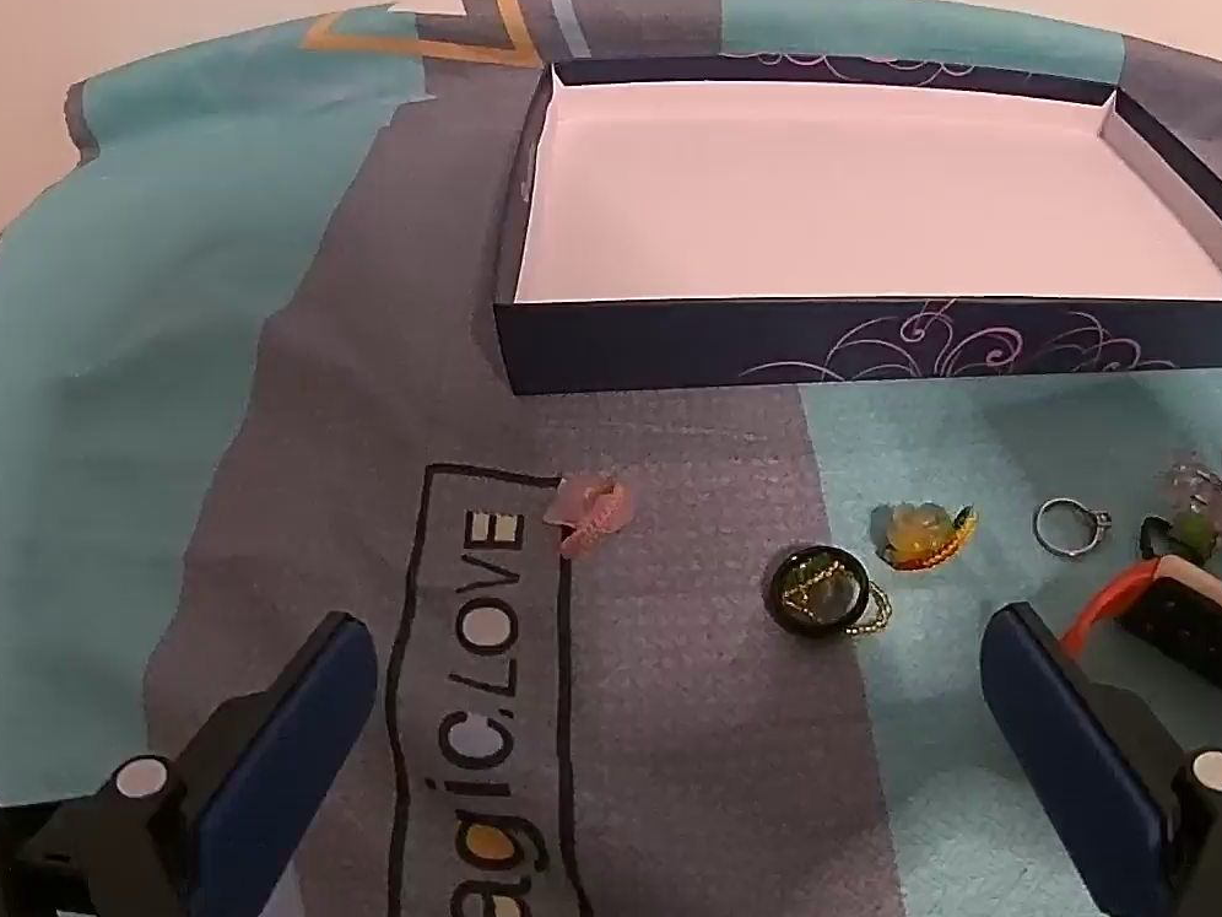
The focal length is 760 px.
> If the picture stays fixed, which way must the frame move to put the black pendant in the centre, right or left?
Right
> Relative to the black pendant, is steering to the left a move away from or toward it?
Away from
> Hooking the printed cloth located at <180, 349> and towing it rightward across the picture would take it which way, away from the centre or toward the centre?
Toward the centre
